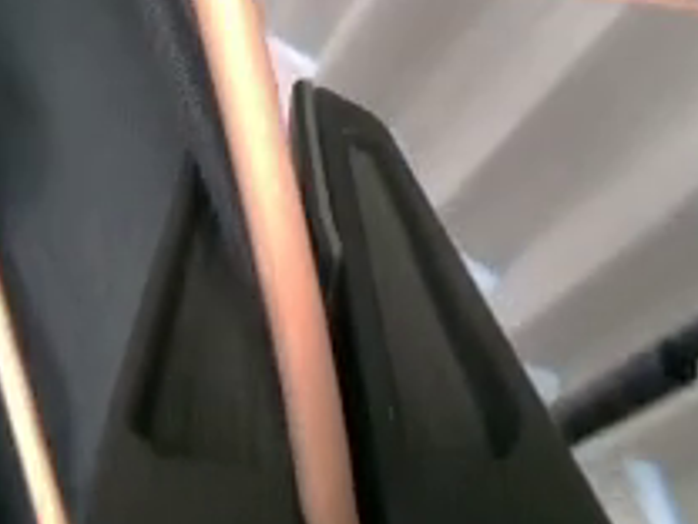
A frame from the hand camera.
[request] What depth would a depth sensor at the camera report for the spot at pixel (676, 441)?
[reply] 1.37 m
[request] Would you say the spot at pixel (337, 11) lies more than 3 m from where the camera is?
[reply] no
[request] camera to the spot at pixel (672, 11) distance pls
[reply] 1.14 m
[request] At what distance from the camera does the spot at pixel (652, 152) appear?
[reply] 1.25 m
[request] Along the viewing direction, how far away is the spot at pixel (652, 206)?
[reply] 1.23 m
[request] How far from the camera would you say the spot at pixel (582, 303) is?
[reply] 1.34 m
